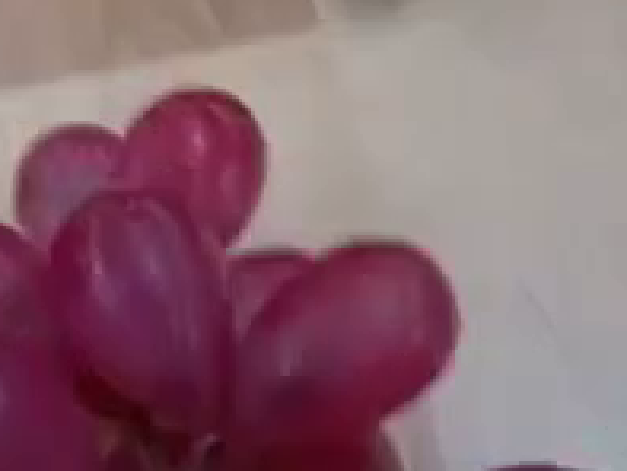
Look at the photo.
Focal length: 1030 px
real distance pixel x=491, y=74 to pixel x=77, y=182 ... 6.5 cm
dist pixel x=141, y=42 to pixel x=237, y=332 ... 6.2 cm
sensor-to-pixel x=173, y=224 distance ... 8.7 cm
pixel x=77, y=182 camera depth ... 9.9 cm
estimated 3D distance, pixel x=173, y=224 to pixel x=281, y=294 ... 1.1 cm
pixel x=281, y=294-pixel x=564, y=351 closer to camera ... Pixel x=281, y=294
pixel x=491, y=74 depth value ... 14.3 cm
